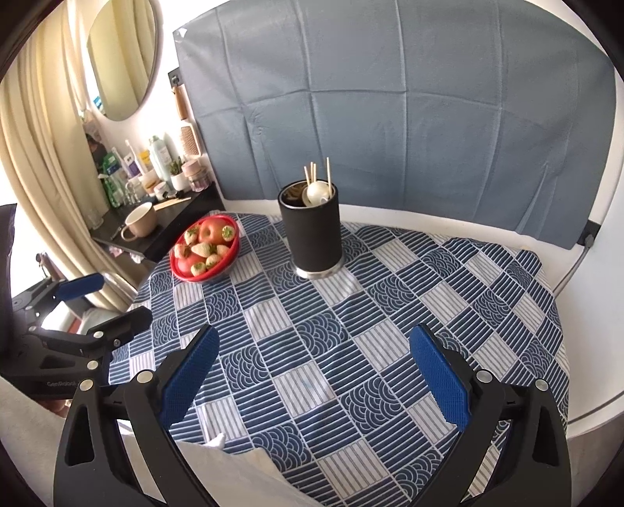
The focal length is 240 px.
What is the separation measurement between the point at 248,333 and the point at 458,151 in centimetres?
57.1

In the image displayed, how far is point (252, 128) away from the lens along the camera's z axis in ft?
1.81

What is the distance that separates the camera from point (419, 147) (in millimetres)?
447

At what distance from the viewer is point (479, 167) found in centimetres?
41.3

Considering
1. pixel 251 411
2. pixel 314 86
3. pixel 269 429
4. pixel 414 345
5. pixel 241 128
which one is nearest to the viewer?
pixel 414 345

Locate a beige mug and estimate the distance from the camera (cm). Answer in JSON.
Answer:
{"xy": [140, 226], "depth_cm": 54.8}

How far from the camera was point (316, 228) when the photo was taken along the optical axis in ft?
1.33

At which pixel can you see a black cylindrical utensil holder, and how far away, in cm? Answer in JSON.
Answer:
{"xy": [312, 238], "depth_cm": 41.9}

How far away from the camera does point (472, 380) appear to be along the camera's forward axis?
0.07 m

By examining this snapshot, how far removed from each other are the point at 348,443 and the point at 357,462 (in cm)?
3.5

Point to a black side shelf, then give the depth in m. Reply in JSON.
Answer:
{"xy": [164, 230], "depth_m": 0.589}

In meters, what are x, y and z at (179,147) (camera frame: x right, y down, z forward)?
(-0.443, -0.379, 0.660)

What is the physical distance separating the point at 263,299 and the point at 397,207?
40.2cm

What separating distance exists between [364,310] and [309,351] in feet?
0.40

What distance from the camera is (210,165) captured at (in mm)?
696

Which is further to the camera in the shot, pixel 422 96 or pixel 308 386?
pixel 422 96

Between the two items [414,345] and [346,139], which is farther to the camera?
[346,139]

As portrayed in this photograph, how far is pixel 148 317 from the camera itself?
139 millimetres

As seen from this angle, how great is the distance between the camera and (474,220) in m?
0.52

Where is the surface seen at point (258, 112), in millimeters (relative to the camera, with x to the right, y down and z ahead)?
(-131, -369, 514)

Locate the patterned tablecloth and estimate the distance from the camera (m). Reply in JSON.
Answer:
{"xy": [351, 331], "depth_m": 0.390}
